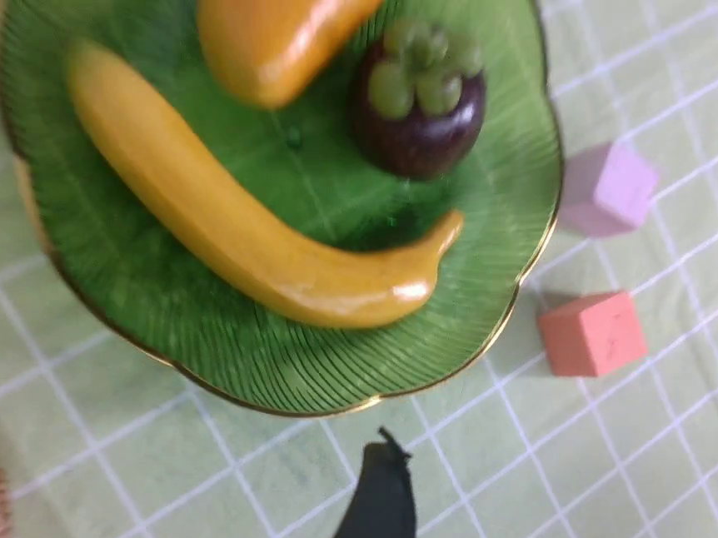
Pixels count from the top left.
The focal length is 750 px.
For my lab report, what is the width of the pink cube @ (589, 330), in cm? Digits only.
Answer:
4.9
